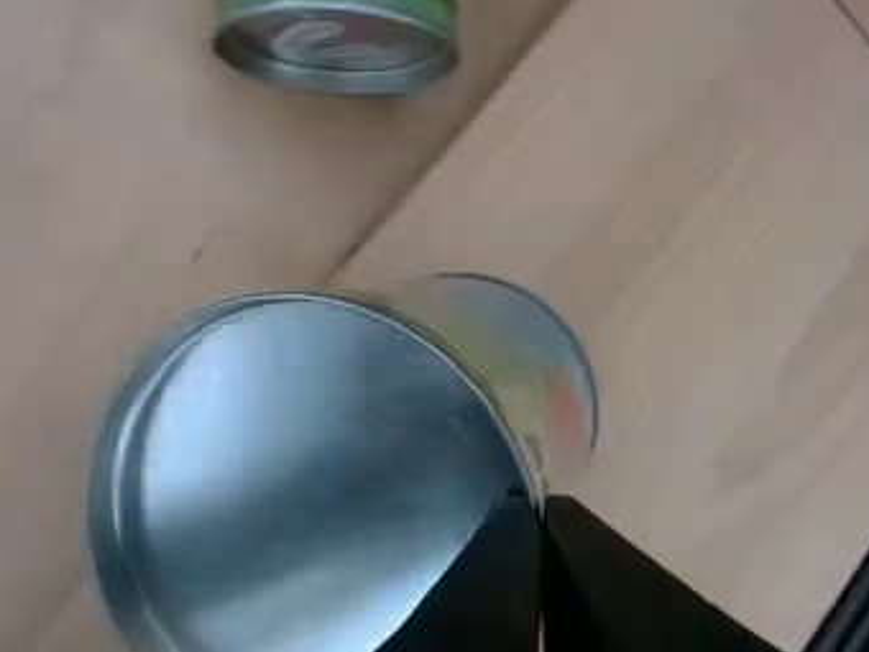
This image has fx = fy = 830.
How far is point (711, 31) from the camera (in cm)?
25.7
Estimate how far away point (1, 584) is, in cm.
24.1
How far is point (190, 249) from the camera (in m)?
0.252
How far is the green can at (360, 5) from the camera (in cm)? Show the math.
Real size ≈ 5.9 cm
Opposite edges: (218, 5), (453, 5)
Apparent size = 453 - 218 = 235 px
Distance from the camera = focal length · real size / apparent size = 830 · 5.9 / 235 = 20.8 cm
